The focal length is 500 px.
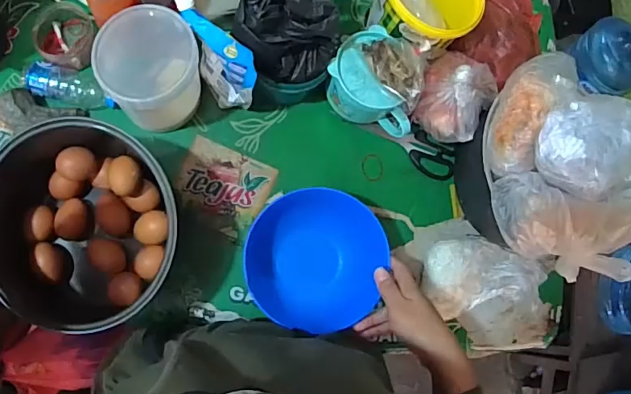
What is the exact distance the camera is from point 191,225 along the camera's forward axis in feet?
2.117

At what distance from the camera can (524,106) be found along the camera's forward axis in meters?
0.539

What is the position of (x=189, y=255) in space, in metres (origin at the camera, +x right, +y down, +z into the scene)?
(-0.164, 0.082, 0.644)

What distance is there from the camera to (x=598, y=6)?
1437mm

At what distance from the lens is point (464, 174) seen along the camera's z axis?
66.9 cm

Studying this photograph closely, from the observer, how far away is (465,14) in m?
0.611

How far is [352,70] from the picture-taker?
24.36 inches

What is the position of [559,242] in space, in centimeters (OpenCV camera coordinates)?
(27.5, 6.5, 51.7)

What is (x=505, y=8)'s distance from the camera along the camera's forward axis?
0.683 meters

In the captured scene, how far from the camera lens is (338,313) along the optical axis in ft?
1.938

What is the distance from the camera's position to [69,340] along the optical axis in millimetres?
808
